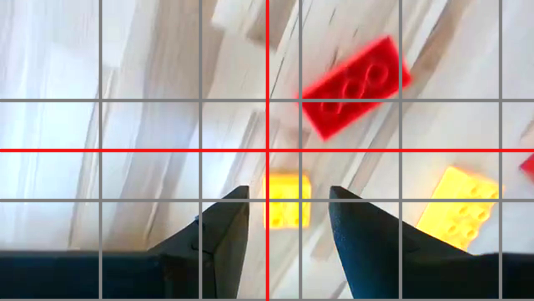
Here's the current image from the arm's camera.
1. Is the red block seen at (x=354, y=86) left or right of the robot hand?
Right.
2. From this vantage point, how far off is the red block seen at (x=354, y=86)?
164mm.
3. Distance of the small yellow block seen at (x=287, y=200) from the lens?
187mm.
